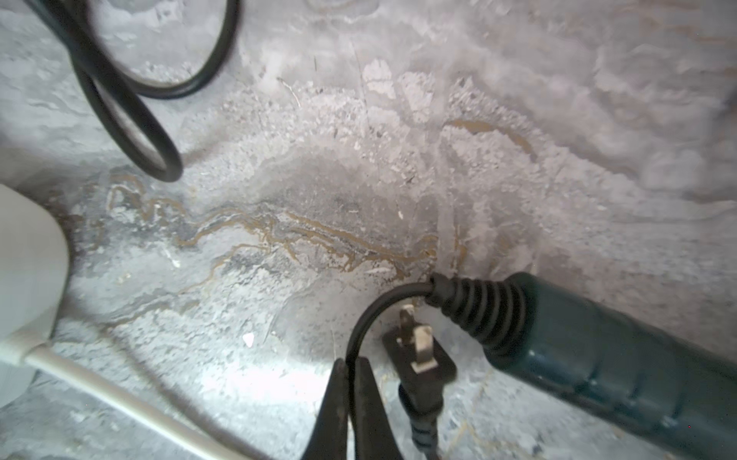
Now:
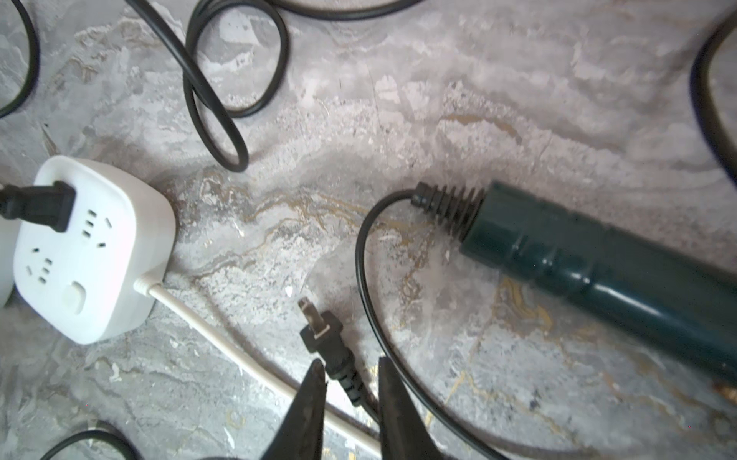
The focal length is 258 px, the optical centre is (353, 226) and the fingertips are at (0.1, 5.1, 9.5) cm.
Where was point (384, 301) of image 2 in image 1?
[373, 348]
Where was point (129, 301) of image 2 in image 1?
out of view
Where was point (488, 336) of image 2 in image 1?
[493, 381]
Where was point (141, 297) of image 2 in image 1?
[11, 368]
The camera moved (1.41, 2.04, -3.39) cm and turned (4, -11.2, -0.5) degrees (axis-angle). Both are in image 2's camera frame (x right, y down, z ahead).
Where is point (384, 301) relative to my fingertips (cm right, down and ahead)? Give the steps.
Same point in image 1: (373, 348)
Lens distortion: small
With the camera's turn undone = (373, 348) rotated by (-4, 11.2, 0.5) degrees = (426, 376)
Shift in y = 376 - 301 = 75 px
Pixels from centre = 376 - 226 = 150 px
Depth = (focal length * move down - pixels from centre * move ahead) / shift = (258 * 2.04 - 150 * (-3.39)) / 75 = (526.32 - (-508.5)) / 75 = 1034.82 / 75 = 13.8 cm
Right of the camera ≈ 1.6 cm
Down from the camera ≈ 3.7 cm
From the fingertips = (right, down, depth) - fingertips = (1.6, 3.7, 13.8) - (0.1, 5.1, 9.5) = (1.5, -1.4, 4.3) cm
Between the fingers? no
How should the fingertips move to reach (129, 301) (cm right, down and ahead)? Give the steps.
Same point in image 1: out of view, so can't triangulate
Estimated depth ≈ 16.0 cm
Right of the camera ≈ -13.9 cm
Down from the camera ≈ 4.4 cm
From the fingertips = (right, down, depth) - fingertips = (-13.9, 4.4, 16.0) - (0.1, 5.1, 9.5) = (-14.0, -0.7, 6.5) cm
Between the fingers? no
